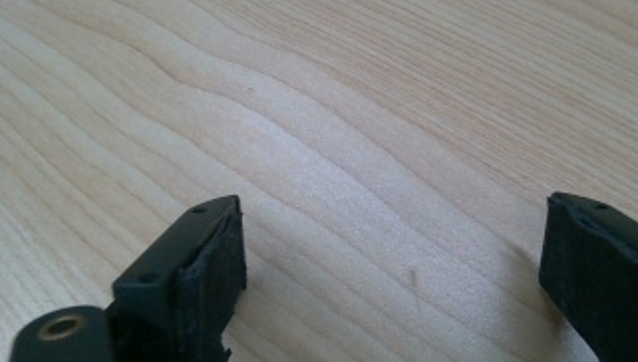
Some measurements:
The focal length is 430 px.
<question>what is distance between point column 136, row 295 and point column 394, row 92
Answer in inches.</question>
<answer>3.8 in</answer>
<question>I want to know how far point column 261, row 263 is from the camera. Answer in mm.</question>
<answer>107 mm</answer>
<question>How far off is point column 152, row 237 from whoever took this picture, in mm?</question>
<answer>113 mm</answer>
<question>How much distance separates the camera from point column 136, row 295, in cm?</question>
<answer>6.1 cm</answer>
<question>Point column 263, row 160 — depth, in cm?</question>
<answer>12.3 cm</answer>
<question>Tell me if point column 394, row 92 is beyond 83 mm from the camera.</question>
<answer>yes</answer>
